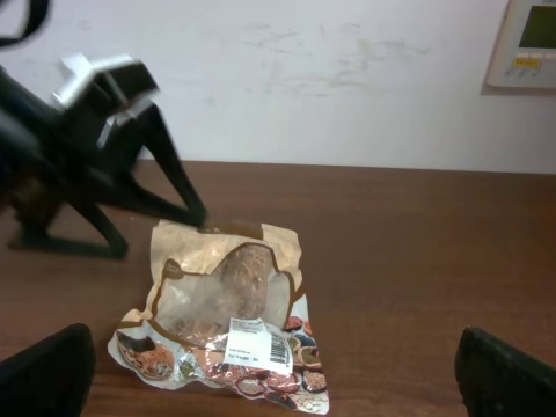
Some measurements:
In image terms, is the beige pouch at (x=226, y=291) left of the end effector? yes
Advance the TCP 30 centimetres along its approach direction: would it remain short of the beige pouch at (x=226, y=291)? no
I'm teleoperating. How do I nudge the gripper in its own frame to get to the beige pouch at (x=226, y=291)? 4.0 centimetres to the left / 12.2 centimetres down / 18.3 centimetres forward
